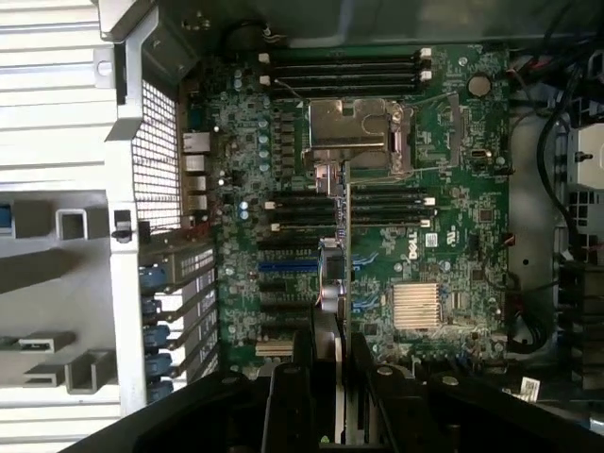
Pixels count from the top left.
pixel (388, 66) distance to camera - 34.5 cm
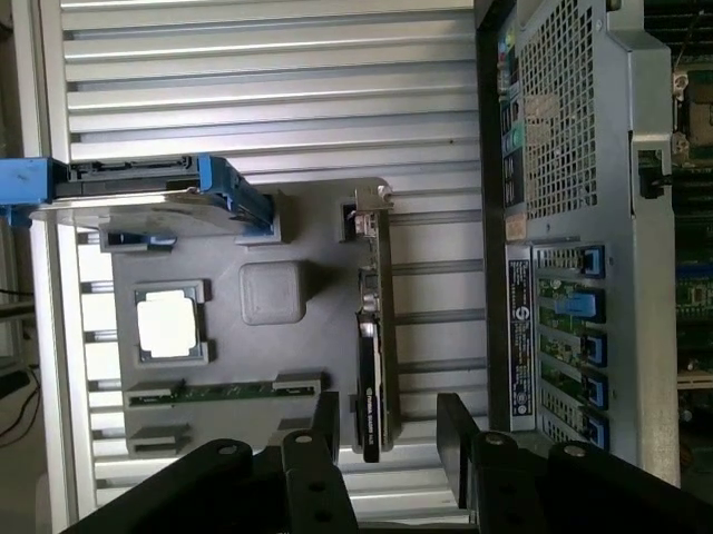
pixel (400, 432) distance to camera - 34.9 cm
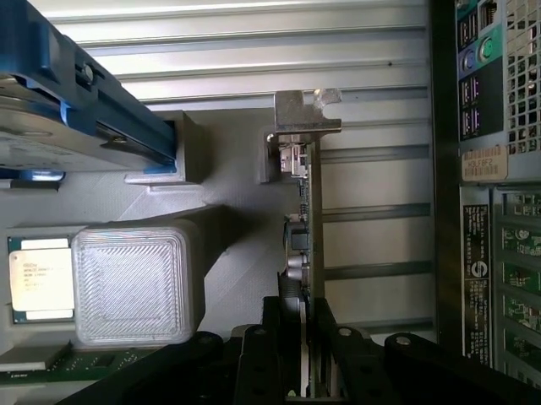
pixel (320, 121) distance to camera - 12.3 cm
